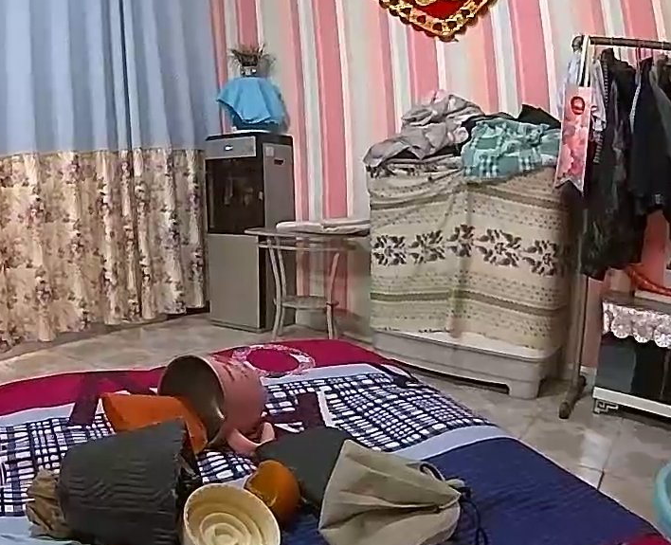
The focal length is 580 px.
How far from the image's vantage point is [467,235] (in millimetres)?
2170

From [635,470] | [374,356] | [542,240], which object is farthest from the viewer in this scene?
[542,240]

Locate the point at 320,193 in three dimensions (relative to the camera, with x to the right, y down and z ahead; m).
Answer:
(-0.066, -0.412, 3.077)

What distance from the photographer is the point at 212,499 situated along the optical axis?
32.4 centimetres

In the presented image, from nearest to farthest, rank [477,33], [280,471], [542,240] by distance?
1. [280,471]
2. [542,240]
3. [477,33]

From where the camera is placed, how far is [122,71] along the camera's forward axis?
2749mm

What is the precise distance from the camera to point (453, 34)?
2570mm

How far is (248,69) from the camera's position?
10.072 ft

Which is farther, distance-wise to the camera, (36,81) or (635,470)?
(36,81)

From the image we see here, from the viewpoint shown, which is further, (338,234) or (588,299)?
(338,234)

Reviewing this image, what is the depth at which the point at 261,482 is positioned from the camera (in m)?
0.371

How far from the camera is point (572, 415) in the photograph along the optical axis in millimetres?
1974

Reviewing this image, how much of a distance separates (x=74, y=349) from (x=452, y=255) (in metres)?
1.745

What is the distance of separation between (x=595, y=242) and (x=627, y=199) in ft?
0.659

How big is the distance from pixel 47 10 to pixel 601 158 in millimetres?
2435

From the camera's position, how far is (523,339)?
6.895ft

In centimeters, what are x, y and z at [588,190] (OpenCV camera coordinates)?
(88.1, -30.8, 188.1)

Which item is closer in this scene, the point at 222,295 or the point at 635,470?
the point at 635,470

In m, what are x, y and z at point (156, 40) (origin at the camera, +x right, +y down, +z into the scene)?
(-0.881, -1.302, 2.933)

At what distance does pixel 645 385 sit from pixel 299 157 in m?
2.030

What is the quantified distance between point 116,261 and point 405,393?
2528 mm

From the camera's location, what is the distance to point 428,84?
2.678 meters

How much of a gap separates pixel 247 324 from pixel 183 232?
618mm
